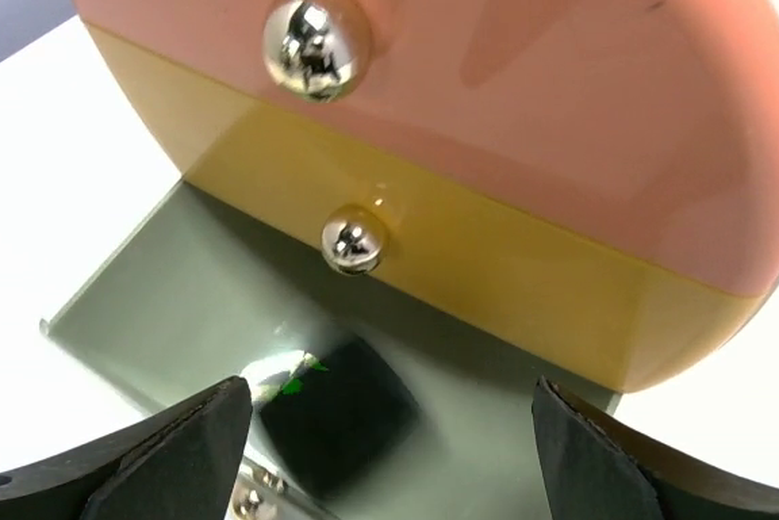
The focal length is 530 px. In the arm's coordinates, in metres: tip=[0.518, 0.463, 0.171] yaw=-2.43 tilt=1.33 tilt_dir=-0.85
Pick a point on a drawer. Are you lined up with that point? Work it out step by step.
Drawer: pixel (599, 312)
Where the gripper would land, going straight down: (410, 481)
Offset right in the image ~ 0.060 m
Offset up in the image ~ 0.022 m
Image right, in the arm's axes = (cos(yaw), sin(yaw)) = (cos(-2.43), sin(-2.43)) = (-0.757, -0.653)
Image up, in the arm's axes = (-sin(yaw), cos(yaw)) = (0.653, -0.757)
Move = offset right * image right + offset up * image up = 0.060 * (-0.757, -0.653) + 0.022 * (0.653, -0.757) = (-0.031, -0.056) m
Goal = tip + move = (0.518, 0.463) + (-0.031, -0.056) = (0.487, 0.407) m
Length of the move = sqrt((-0.031)**2 + (-0.056)**2) = 0.064 m
Lined up (within 0.02 m)? 0.064 >= 0.02, so no
